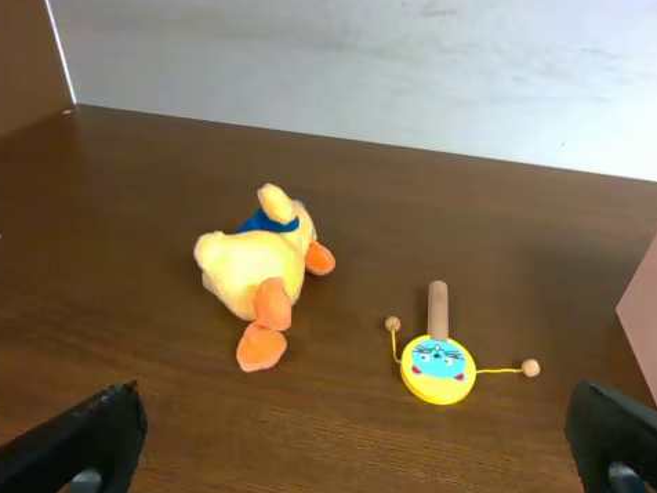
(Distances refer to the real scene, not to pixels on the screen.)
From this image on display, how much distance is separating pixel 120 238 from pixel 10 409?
0.583ft

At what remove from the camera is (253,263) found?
30.9 cm

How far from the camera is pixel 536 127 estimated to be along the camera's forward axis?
550 mm

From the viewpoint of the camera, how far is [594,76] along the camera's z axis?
19.73 inches

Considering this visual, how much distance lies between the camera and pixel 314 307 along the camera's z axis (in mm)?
352

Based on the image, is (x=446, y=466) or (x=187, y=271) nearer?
(x=446, y=466)

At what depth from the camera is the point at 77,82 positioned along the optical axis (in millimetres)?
670

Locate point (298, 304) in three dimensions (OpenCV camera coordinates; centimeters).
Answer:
(-2.3, 4.6, 35.5)

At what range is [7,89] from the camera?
58.7cm

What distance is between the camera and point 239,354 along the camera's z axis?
0.979ft

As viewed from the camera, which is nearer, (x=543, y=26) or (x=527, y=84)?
(x=543, y=26)

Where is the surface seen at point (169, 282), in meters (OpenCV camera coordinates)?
(-0.128, 0.029, 0.371)

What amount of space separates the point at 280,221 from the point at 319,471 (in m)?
0.166

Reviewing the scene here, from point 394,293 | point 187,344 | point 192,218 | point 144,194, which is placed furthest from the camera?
point 144,194

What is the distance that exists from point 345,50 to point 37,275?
41.0 cm

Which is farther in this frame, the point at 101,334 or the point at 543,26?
the point at 543,26

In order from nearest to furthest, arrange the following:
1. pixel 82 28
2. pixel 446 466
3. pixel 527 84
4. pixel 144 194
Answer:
pixel 446 466, pixel 144 194, pixel 527 84, pixel 82 28

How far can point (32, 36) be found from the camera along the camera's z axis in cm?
60.5

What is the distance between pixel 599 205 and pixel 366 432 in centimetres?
40.5

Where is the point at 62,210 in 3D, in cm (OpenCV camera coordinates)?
(-25.9, -3.5, 45.4)

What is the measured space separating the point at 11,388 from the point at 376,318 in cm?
24.1

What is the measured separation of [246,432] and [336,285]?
0.474 feet

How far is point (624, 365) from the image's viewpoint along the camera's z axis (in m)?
0.307
